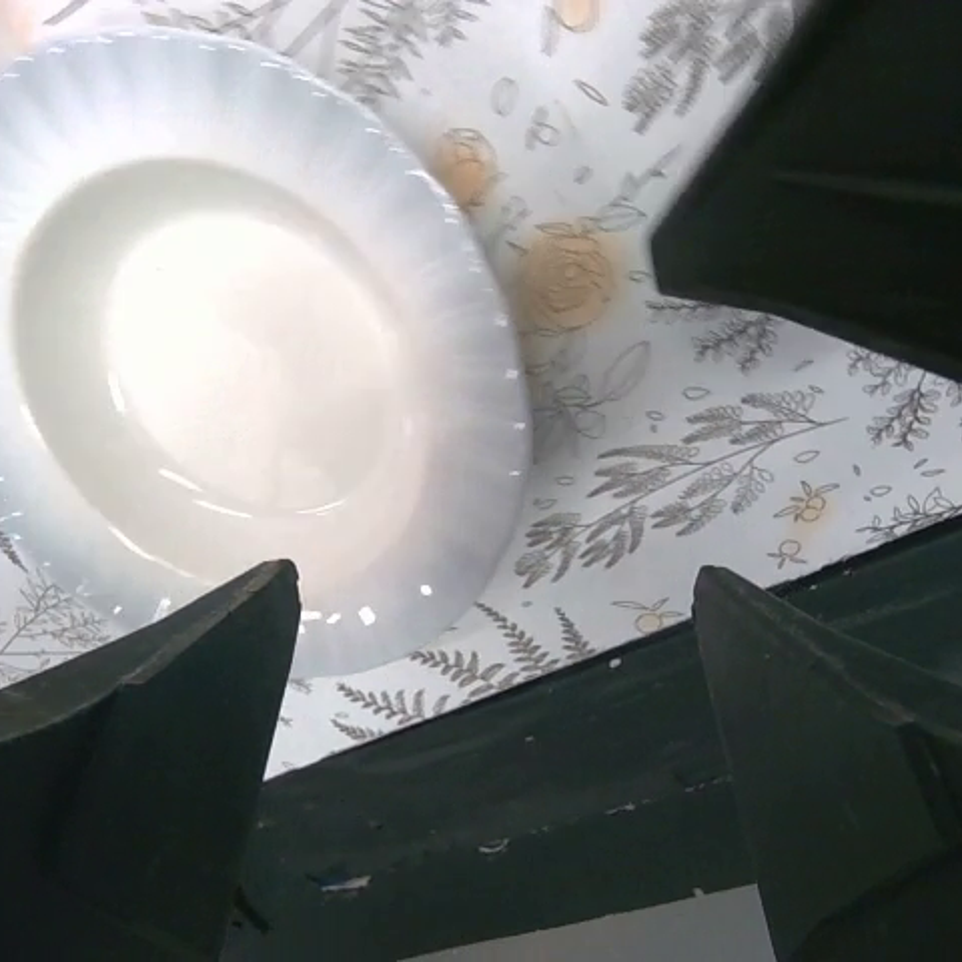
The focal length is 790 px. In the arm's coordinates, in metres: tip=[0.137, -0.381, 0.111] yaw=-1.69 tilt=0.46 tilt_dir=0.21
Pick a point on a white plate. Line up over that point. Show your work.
White plate: at (217, 345)
Spot straight below the gripper: (548, 416)
Gap right in the picture ≈ -0.104 m
Gap up in the picture ≈ 0.016 m
Picture right, in the arm's axes = (cos(yaw), sin(yaw)) = (cos(-1.69), sin(-1.69)) = (-0.119, -0.993)
Picture up, in the arm's axes = (-sin(yaw), cos(yaw)) = (0.993, -0.119)
Move = gap right × picture right + gap up × picture up = -0.104 × (-0.119, -0.993) + 0.016 × (0.993, -0.119) = (0.028, 0.101) m
Goal = tip + move = (0.137, -0.381) + (0.028, 0.101) = (0.165, -0.280) m
Length of the move = √(0.028² + 0.101²) = 0.105 m
Lined up before moving (within 0.02 m)? 0.105 ≥ 0.02, so no
